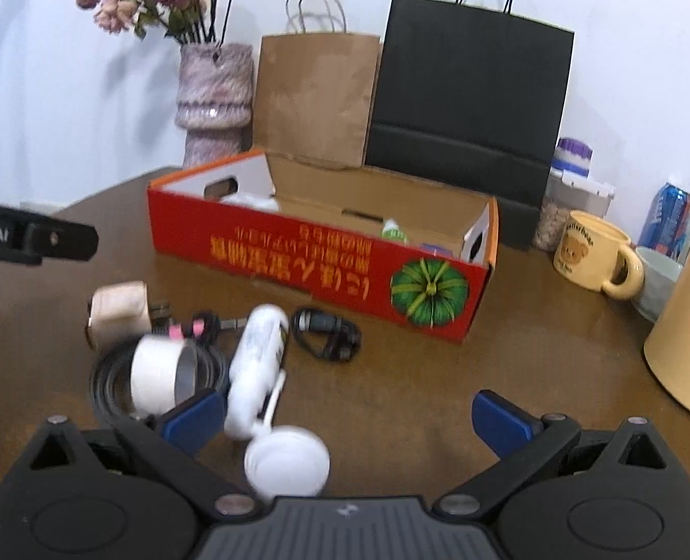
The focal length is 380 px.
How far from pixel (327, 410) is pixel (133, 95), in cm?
Roughly 82.6 cm
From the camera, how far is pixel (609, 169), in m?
Roughly 0.519 m
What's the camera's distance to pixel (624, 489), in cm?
Roughly 4.8 cm
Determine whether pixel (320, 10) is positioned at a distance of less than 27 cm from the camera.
Nope
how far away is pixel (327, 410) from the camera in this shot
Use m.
Roughly 0.220 m
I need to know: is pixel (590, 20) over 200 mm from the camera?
Yep
